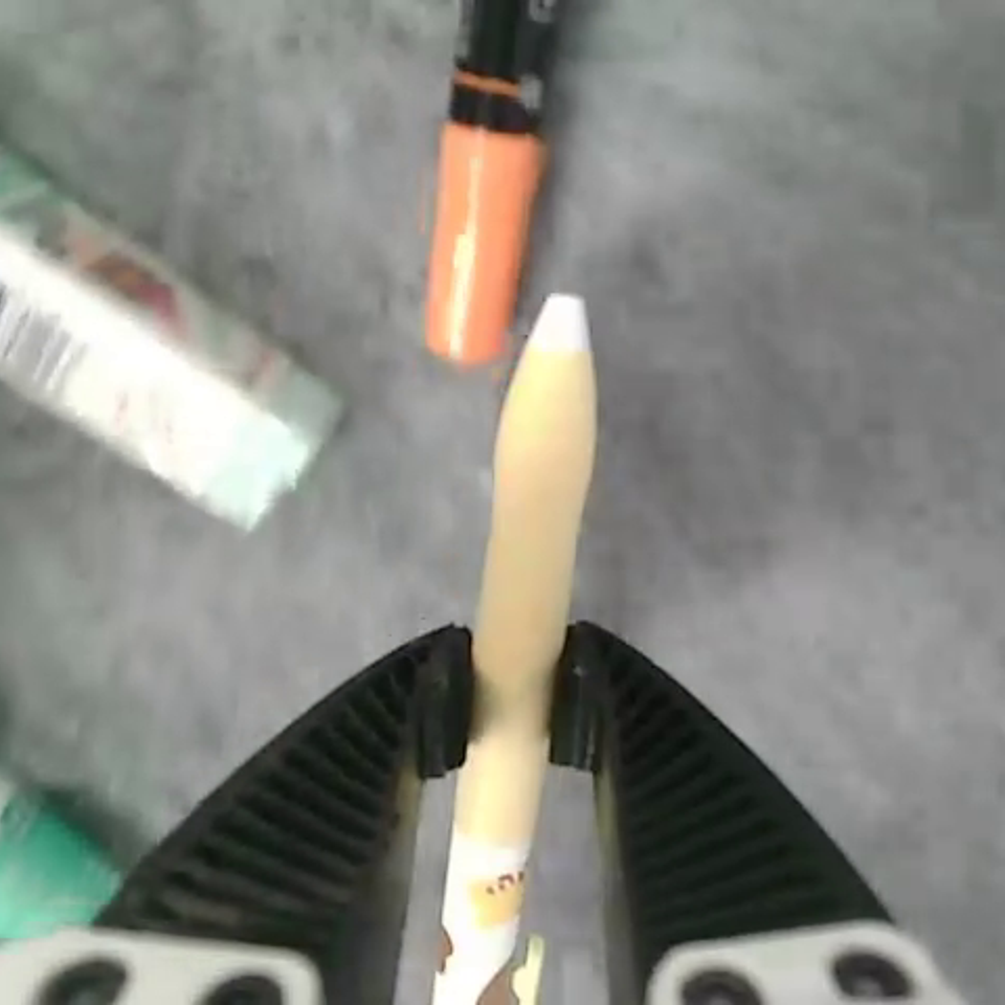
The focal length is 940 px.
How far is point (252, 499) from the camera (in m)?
0.112
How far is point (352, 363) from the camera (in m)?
0.120
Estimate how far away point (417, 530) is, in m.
0.132
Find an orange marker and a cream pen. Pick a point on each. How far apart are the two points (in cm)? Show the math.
Orange marker: pixel (482, 233), depth ≈ 10.3 cm
Cream pen: pixel (530, 503), depth ≈ 11.2 cm
Gap across the image ≈ 3.0 cm
Depth gap = 11.2 - 10.3 = 0.9 cm
Distance = √(gap across the image² + depth gap²) = √(3.0² + 0.9²) = 3.1 cm
